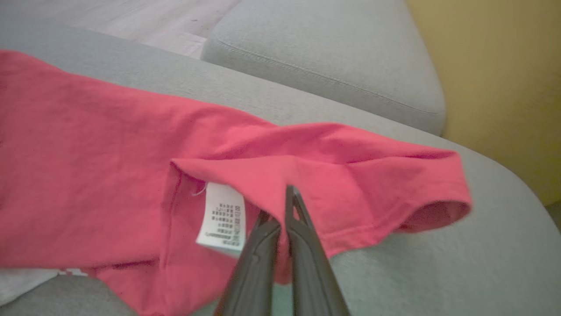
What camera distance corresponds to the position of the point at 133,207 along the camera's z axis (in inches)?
5.56

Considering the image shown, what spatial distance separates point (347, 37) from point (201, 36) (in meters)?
0.88

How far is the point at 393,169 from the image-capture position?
0.16 metres

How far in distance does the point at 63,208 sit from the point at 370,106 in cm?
47.0

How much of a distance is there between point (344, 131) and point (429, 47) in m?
0.72

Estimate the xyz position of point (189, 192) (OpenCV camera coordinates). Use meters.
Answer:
(-0.066, 0.012, 0.156)

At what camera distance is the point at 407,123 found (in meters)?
0.45

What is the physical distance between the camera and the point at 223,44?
1.410 feet

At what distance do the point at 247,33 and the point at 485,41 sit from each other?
0.52 meters

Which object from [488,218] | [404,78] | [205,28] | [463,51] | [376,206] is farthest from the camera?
[205,28]

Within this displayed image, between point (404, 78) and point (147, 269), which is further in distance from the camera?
point (404, 78)

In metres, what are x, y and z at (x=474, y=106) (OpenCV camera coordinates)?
(0.403, -0.143, 0.433)

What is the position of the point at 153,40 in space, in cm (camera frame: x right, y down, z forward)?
(-57.9, -61.7, 95.9)

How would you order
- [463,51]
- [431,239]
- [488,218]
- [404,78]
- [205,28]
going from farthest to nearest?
[205,28] > [463,51] > [404,78] > [488,218] > [431,239]

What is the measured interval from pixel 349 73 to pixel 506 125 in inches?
12.09

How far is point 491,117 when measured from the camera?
1.319 feet

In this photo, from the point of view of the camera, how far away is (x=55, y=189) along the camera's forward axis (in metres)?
0.12

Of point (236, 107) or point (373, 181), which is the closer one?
point (373, 181)

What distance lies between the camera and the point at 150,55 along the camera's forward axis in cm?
29.4

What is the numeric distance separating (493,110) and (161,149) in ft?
1.84

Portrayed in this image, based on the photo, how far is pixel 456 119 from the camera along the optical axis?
1.530 feet

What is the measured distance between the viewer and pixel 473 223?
232 millimetres
